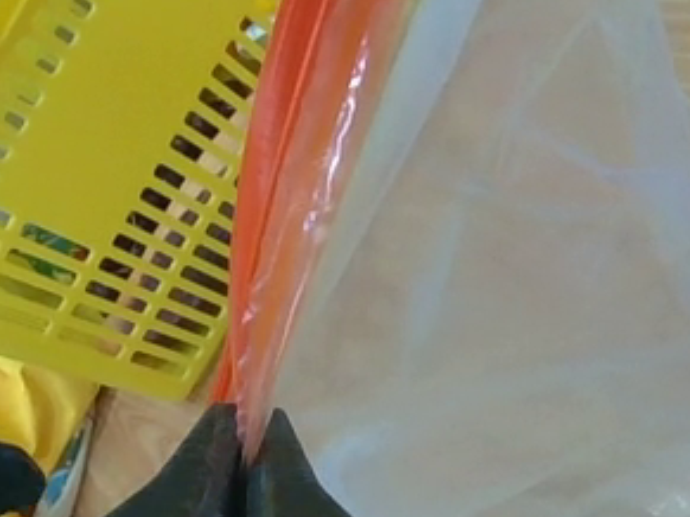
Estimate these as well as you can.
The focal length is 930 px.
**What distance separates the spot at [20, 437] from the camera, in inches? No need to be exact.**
24 inches

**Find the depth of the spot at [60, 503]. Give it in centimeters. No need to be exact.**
60 centimeters

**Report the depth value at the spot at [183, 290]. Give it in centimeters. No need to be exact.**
55 centimeters

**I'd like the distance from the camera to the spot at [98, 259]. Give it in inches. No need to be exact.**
19 inches

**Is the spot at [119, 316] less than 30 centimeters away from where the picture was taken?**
Nope

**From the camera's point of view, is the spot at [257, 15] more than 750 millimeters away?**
Nope

